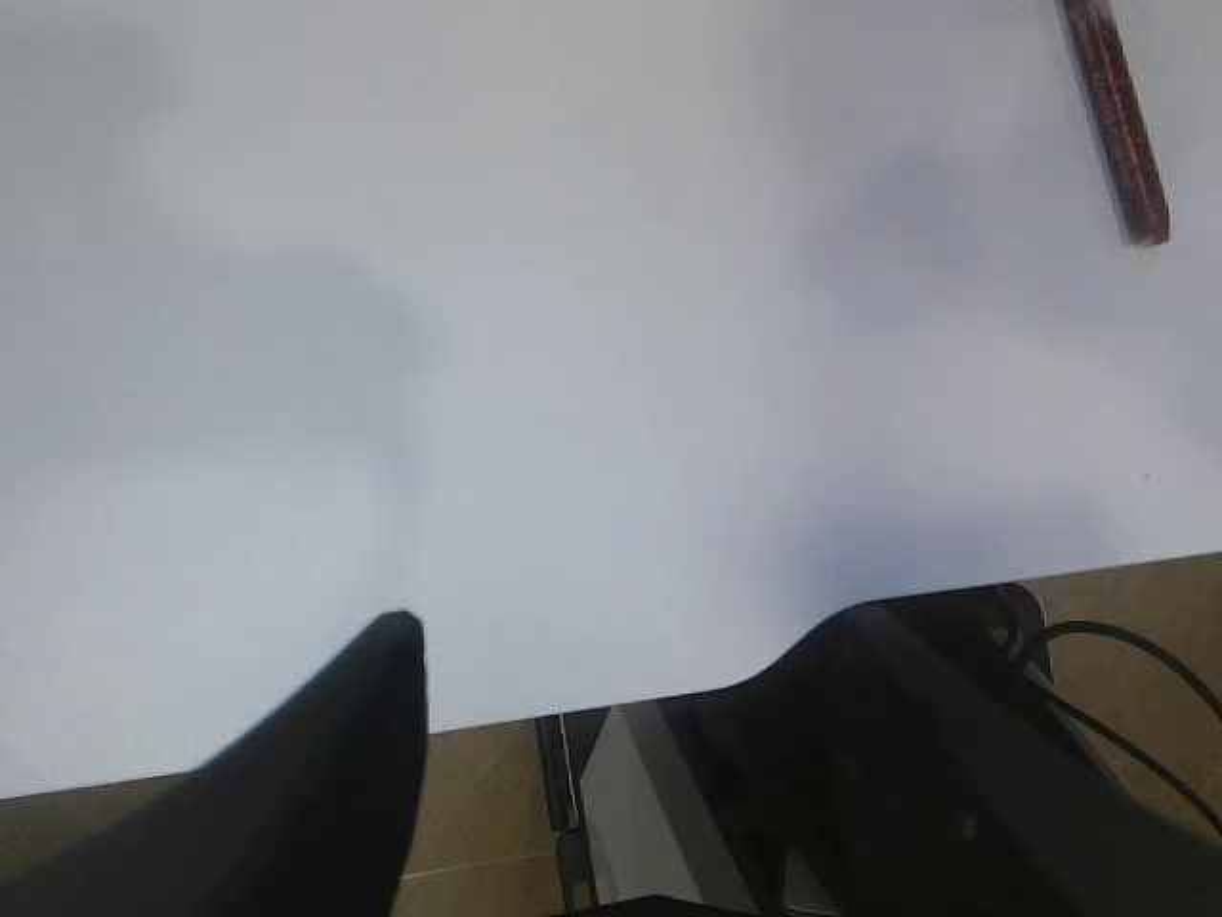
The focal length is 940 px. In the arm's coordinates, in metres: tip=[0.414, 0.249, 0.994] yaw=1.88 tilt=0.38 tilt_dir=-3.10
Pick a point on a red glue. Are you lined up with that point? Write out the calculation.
Red glue: pixel (1117, 115)
Spot straight below the gripper: (555, 511)
Error right in the picture ~ 0.211 m
Error up in the picture ~ 0.152 m
Picture right, in the arm's axes = (cos(yaw), sin(yaw)) = (cos(1.88), sin(1.88)) = (-0.304, 0.953)
Picture up, in the arm's axes = (-sin(yaw), cos(yaw)) = (-0.953, -0.304)
Move = error right * picture right + error up * picture up = 0.211 * (-0.304, 0.953) + 0.152 * (-0.953, -0.304) = (-0.209, 0.155) m
New position = tip + move = (0.414, 0.249) + (-0.209, 0.155) = (0.205, 0.404) m
Distance to move = sqrt((-0.209)**2 + 0.155**2) = 0.260 m
Lined up (within 0.02 m)? 0.260 >= 0.02, so no
